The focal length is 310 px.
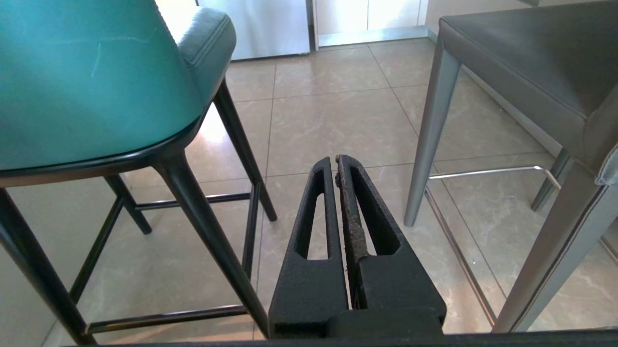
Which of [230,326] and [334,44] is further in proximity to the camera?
[334,44]

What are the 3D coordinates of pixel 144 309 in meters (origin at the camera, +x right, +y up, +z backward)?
(-0.420, -0.343, -0.778)

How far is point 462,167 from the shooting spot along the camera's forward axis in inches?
43.10

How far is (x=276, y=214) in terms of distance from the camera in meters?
0.996

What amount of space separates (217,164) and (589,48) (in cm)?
108.8

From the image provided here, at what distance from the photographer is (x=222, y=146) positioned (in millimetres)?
1291

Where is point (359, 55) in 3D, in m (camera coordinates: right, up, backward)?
(0.302, 0.732, -1.904)

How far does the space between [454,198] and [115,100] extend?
0.954 metres

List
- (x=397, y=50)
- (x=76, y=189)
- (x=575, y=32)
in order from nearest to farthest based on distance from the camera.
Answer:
(x=575, y=32), (x=76, y=189), (x=397, y=50)

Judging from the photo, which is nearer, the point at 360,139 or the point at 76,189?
the point at 76,189

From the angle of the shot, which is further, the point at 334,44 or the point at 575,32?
the point at 334,44

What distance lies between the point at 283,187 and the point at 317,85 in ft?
2.546

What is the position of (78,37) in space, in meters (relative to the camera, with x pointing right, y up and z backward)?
(-0.185, 0.109, -0.245)

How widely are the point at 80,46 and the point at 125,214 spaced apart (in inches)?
36.45

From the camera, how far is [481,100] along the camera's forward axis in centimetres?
141.4

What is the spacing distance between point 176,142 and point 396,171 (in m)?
0.860

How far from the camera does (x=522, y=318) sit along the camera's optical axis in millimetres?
438

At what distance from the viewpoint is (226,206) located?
3.386ft

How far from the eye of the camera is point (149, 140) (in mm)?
345

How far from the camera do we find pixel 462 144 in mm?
1186

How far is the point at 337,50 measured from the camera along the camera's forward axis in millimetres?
1985

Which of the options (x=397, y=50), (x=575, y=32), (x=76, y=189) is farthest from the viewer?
(x=397, y=50)

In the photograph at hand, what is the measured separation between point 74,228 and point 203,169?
449mm
